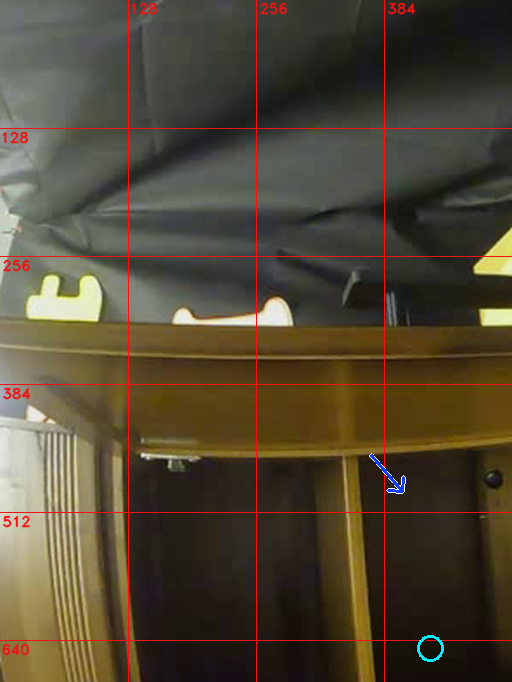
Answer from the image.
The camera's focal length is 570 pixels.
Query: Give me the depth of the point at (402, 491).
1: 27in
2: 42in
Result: 1
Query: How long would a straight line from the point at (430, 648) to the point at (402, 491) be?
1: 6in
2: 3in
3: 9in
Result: 3
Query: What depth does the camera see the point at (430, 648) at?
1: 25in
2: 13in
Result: 1
